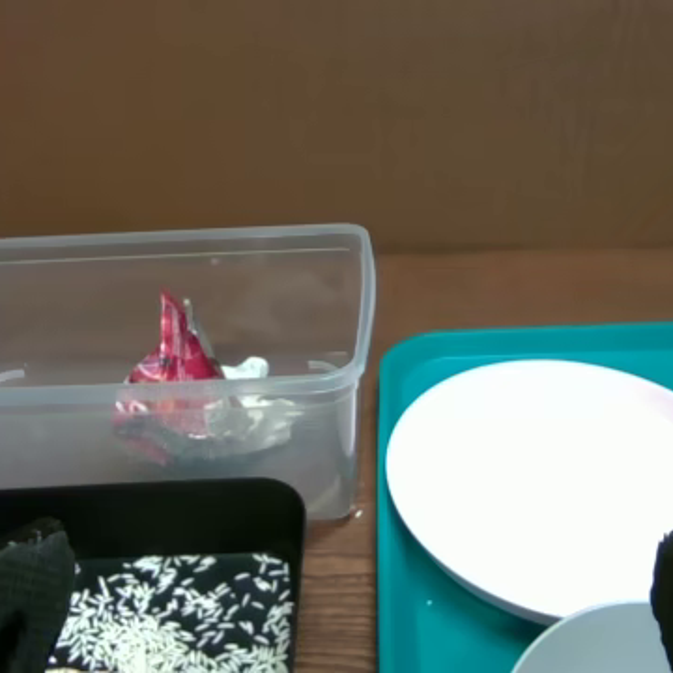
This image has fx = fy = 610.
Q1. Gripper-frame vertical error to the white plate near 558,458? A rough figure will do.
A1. The gripper should go 0.14 metres down.

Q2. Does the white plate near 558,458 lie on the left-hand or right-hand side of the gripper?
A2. Right, that's it.

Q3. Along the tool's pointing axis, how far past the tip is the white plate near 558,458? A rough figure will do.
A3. I'd say 0.20 metres.

